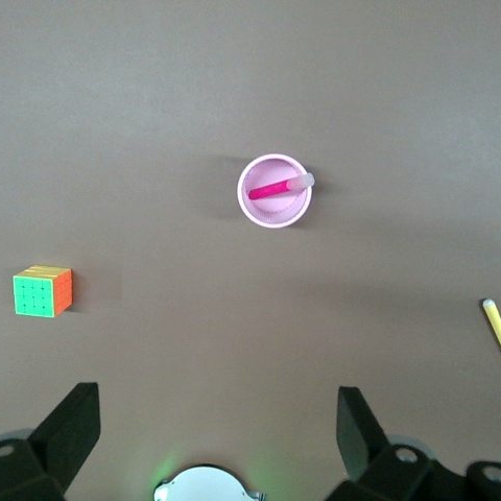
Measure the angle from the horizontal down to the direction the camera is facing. about 76°
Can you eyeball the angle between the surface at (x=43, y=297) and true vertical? about 88°
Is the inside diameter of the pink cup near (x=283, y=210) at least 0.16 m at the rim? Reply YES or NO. NO
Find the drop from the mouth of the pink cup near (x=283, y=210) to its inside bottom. about 0.09 m
